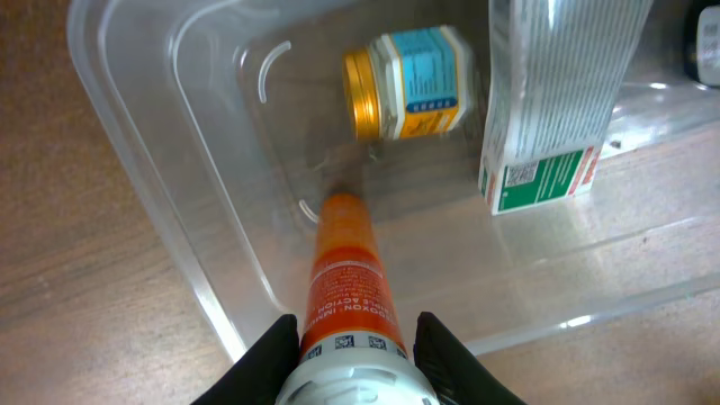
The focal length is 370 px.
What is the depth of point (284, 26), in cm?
17.4
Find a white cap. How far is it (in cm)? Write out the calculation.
Location: (358, 376)
Opposite edges: (289, 376), (424, 376)
Size in pixels = 424 − 289 = 135 px
Physical size ≈ 2.8 cm
Depth = focal length × physical size / size in pixels = 370 × 2.8 / 135 = 7.7 cm
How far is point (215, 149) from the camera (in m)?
0.19
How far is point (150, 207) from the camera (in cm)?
20.0
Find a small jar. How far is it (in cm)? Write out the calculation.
Location: (408, 73)
Opposite edges: (345, 93), (472, 75)
Size in pixels = √((472 − 345)² + (93 − 75)²) = 128 px
Physical size ≈ 5.1 cm
Depth = focal length × physical size / size in pixels = 370 × 5.1 / 128 = 14.7 cm
